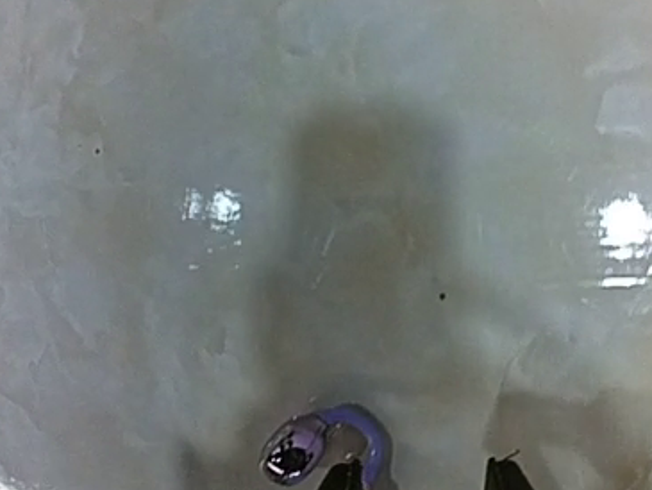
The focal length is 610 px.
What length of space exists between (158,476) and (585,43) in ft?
0.518

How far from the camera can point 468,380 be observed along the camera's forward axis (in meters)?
0.135

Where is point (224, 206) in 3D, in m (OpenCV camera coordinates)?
(-0.025, -0.009, 0.150)

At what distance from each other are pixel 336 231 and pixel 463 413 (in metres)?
0.052

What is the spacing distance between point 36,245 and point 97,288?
0.026 m

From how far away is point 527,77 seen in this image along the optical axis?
5.03 inches

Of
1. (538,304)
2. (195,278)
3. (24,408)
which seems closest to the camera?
(538,304)

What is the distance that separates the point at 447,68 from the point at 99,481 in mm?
152

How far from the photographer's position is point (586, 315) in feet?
0.416

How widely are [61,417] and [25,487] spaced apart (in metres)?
0.036

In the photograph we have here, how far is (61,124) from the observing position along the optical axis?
0.165 m

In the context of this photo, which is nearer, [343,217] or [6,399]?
[343,217]

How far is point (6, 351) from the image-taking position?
0.175 meters

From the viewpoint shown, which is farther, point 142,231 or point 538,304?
point 142,231

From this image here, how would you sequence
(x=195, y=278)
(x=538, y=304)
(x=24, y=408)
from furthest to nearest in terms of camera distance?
(x=24, y=408) → (x=195, y=278) → (x=538, y=304)

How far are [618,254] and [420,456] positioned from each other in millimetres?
66

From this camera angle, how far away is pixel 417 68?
5.31 inches

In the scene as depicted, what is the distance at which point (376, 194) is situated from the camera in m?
0.139

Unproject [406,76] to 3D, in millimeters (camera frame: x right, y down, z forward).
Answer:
(18, -39, 136)

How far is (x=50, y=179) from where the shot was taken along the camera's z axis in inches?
6.55

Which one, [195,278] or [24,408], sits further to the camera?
[24,408]

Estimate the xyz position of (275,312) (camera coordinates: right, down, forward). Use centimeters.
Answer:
(-1.2, 1.6, 14.8)

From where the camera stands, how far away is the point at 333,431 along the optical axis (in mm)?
143
